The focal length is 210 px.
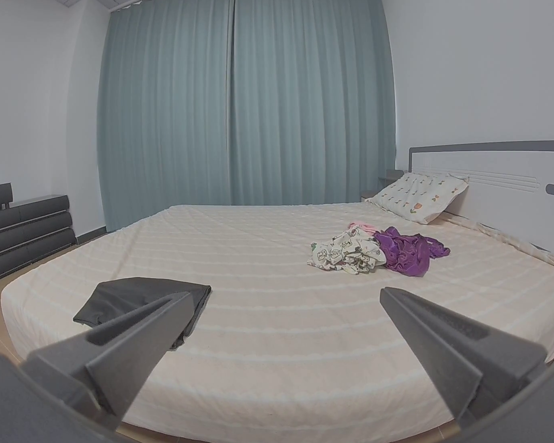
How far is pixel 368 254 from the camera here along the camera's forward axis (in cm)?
63.7

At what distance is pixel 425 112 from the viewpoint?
122.6 cm

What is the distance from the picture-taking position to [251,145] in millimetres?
1856

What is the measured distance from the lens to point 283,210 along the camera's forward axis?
148.7 cm

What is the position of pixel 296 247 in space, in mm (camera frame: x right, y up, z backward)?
(81, -107, -873)

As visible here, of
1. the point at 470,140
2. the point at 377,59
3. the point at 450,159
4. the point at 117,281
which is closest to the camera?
the point at 117,281

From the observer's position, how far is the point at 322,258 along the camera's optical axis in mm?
692

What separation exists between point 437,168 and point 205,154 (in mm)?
1978

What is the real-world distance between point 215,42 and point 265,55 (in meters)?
0.544

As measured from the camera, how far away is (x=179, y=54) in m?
1.606

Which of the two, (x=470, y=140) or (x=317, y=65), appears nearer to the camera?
(x=470, y=140)

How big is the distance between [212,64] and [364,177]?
1.872m

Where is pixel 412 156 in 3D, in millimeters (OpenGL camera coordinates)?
(1118, 502, -1463)

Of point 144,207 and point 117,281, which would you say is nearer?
point 117,281

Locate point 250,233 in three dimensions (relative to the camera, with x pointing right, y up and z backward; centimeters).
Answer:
(-13.1, -6.0, -104.4)

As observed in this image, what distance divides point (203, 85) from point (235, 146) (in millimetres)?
719

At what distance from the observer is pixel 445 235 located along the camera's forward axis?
834 mm

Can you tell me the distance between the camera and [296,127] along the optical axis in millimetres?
1787

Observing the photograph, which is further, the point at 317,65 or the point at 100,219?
the point at 100,219

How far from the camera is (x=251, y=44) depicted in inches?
61.62

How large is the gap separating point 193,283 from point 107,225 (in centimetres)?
246.5

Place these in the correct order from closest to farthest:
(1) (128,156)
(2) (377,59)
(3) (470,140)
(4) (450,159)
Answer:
1. (3) (470,140)
2. (4) (450,159)
3. (2) (377,59)
4. (1) (128,156)

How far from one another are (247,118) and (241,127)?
0.101m
